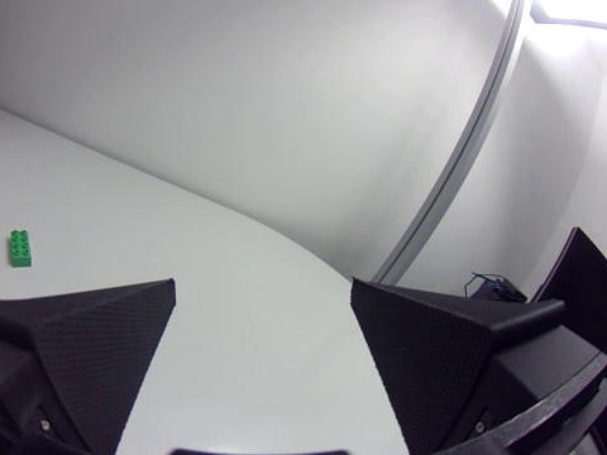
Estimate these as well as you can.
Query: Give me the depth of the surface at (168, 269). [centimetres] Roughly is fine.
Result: About 46 centimetres.
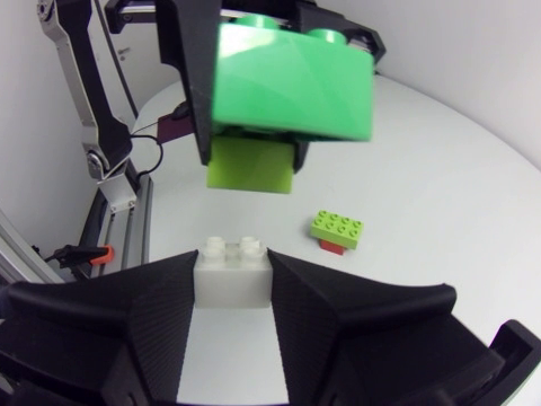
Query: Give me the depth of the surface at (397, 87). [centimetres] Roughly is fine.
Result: About 77 centimetres.
